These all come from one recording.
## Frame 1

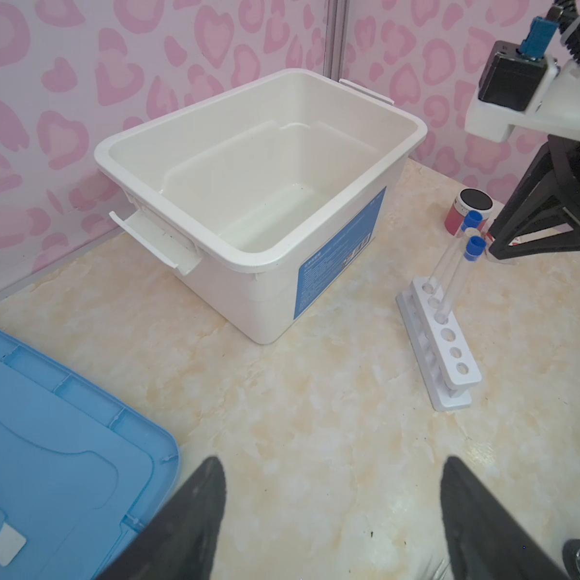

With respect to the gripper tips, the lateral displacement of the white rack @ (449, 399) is 14.2 centimetres to the right.
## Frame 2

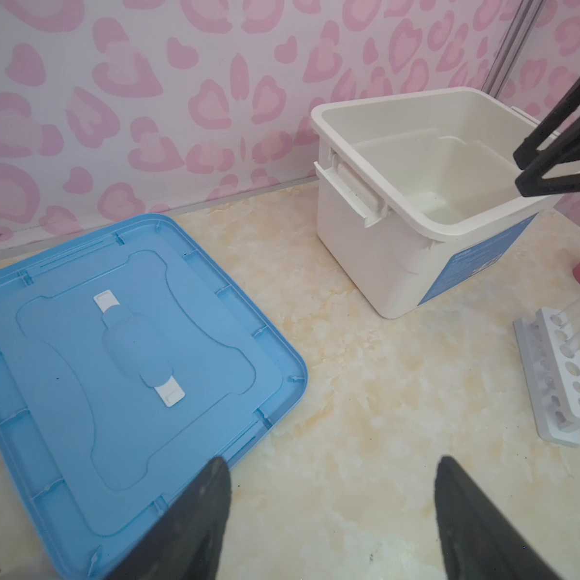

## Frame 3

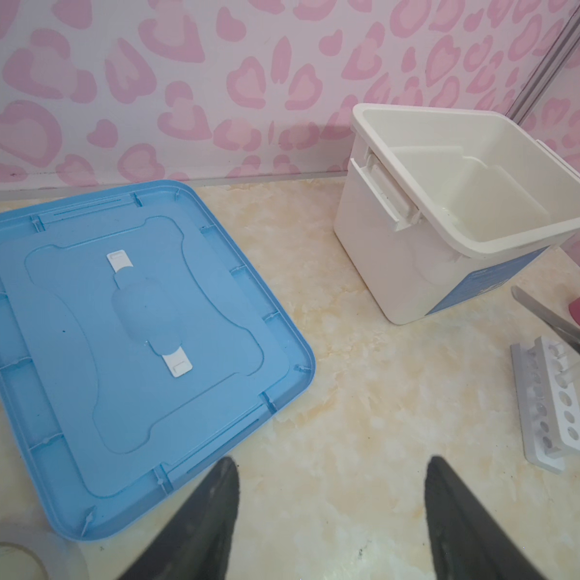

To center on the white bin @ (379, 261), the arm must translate right.
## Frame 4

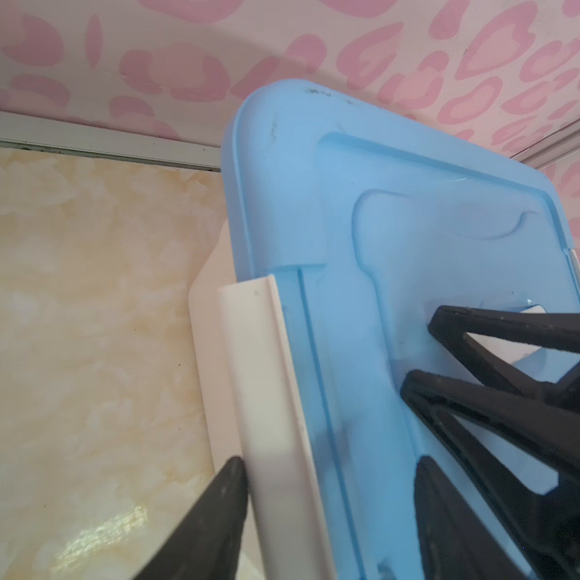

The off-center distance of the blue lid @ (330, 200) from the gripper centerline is 0.2 centimetres to the right.
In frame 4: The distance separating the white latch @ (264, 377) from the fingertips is 3.3 centimetres.
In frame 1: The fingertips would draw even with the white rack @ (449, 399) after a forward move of 21.6 centimetres.
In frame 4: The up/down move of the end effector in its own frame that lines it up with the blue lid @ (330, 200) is 6.0 centimetres up.
